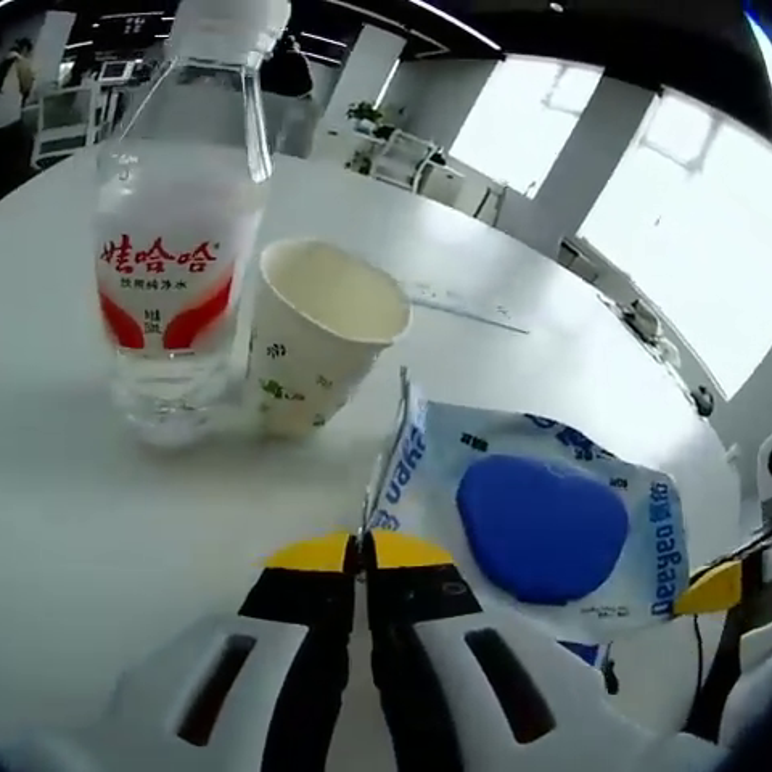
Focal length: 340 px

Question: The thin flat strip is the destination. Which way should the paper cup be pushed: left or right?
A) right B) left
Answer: A) right

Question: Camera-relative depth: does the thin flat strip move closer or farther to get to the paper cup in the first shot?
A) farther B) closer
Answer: B) closer

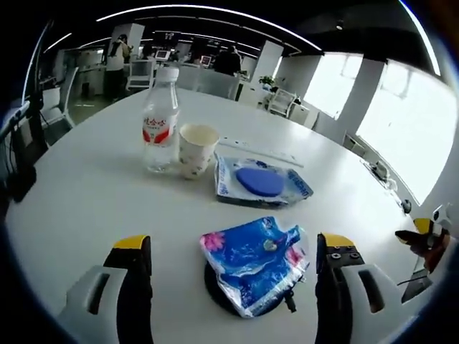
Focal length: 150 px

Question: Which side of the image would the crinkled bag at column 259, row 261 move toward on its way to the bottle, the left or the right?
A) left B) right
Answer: A) left

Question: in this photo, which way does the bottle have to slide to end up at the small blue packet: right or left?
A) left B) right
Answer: B) right

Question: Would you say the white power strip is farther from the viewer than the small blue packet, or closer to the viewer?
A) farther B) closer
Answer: A) farther

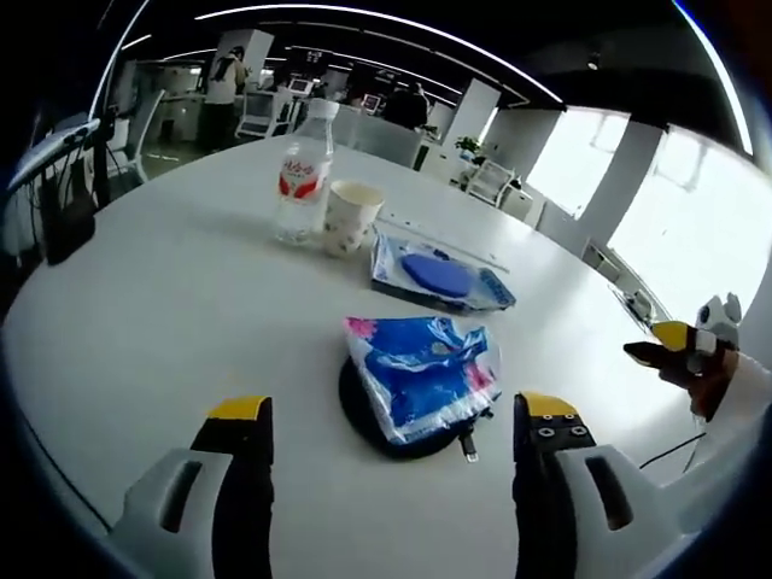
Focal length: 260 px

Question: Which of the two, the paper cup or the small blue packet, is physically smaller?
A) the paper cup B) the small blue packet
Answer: A) the paper cup

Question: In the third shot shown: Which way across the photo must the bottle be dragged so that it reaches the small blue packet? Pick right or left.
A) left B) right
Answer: B) right

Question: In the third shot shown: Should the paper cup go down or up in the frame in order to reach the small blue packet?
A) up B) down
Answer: B) down

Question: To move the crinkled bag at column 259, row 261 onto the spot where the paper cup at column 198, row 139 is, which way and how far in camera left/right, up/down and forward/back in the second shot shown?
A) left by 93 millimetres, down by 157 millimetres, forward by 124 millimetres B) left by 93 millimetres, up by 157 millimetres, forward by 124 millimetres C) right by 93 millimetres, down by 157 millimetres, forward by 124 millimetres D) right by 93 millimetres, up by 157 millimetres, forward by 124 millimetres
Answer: B) left by 93 millimetres, up by 157 millimetres, forward by 124 millimetres

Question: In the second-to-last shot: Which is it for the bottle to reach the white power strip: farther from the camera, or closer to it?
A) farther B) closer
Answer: A) farther

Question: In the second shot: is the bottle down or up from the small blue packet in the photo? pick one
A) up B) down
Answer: A) up

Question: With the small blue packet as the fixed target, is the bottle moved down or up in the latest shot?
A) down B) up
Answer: A) down

